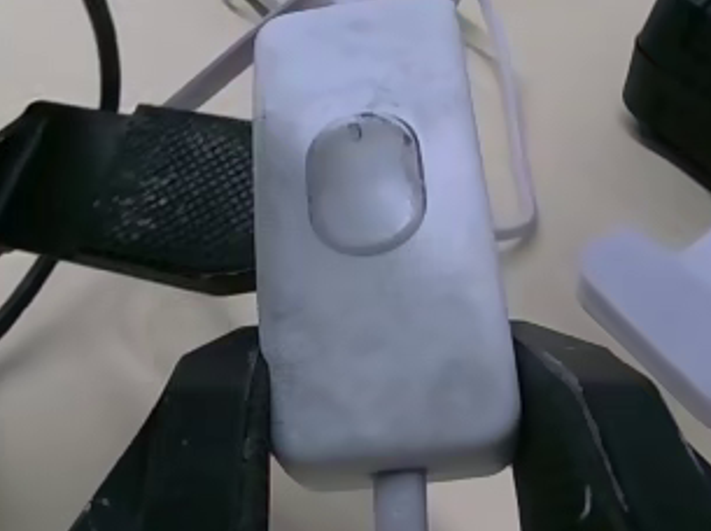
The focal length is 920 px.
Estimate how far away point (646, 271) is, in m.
0.288
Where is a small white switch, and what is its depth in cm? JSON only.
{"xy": [378, 236], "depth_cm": 9.4}
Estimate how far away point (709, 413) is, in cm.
26.1
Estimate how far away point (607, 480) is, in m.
0.068
